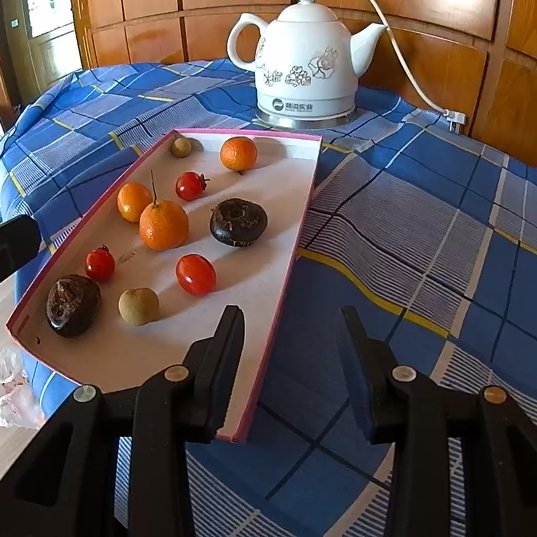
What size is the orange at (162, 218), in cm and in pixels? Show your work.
Real span ~ 3.8 cm
Opposite edges: (158, 201), (169, 248)
Apparent span = sqrt((169 - 158)**2 + (248 - 201)**2) = 48 px
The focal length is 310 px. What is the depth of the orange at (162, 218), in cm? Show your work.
Depth = focal length * real span / apparent span = 310 * 3.8 / 48 = 24.5 cm
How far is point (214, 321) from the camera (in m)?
0.200
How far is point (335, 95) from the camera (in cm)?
39.0
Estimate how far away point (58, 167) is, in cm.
33.1
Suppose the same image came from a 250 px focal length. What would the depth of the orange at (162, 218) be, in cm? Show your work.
Depth = focal length * real span / apparent span = 250 * 3.8 / 48 = 19.8 cm
